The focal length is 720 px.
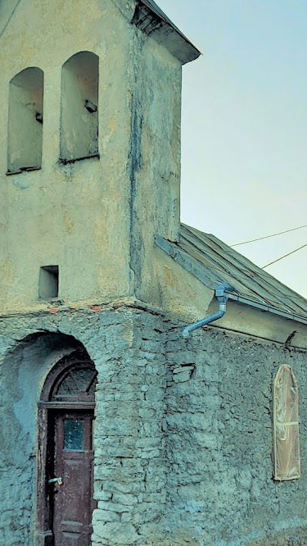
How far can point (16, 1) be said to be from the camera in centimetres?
1047

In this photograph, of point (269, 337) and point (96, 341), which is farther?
point (269, 337)

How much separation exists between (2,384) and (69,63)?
4578 millimetres

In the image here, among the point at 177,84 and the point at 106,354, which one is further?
the point at 177,84

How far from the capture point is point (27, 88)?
1075 cm

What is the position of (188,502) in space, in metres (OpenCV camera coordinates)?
(0.43, 2.81, 8.87)

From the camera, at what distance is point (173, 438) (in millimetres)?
9088

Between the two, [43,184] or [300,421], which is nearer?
[43,184]

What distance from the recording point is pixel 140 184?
933cm

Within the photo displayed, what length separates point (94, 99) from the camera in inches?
423

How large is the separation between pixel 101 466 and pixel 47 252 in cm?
293

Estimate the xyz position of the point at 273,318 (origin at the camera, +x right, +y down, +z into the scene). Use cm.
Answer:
(179, 68, 1084)

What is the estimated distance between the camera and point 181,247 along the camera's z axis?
990cm

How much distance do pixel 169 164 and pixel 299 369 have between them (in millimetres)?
4357

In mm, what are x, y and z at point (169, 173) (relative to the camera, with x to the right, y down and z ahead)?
(229, -1401, 10068)

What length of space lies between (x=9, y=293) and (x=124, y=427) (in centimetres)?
266

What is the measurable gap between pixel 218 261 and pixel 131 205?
278 cm

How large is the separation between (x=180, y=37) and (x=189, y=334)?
4.20m

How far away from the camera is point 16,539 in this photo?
32.1ft

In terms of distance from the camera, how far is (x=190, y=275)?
932cm

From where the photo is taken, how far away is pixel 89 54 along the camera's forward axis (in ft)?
32.3
